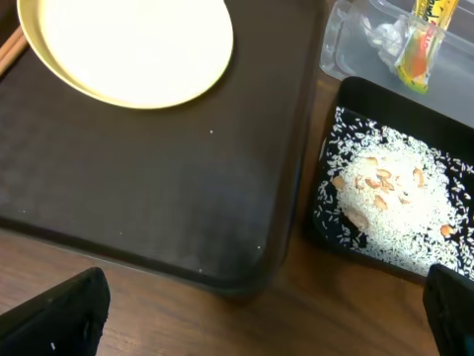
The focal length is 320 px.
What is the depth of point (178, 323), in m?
0.24
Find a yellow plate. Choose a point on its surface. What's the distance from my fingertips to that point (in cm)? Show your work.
Where the fingertips would meet: pixel (259, 293), depth: about 9.5 cm
Yellow plate: pixel (138, 52), depth: about 32.2 cm
Forward = object depth - fingertip depth = 32.2 - 9.5 = 22.7 cm
Right of the fingertips: about -12.2 cm
Down from the fingertips: about -15.9 cm
Total distance = sqrt(forward^2 + right^2 + down^2) = sqrt(22.7^2 + (-12.2)^2 + (-15.9)^2) = 30.3 cm
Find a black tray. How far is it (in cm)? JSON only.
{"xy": [156, 188], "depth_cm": 27.4}
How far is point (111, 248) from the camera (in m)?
0.25
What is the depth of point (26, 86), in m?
0.28
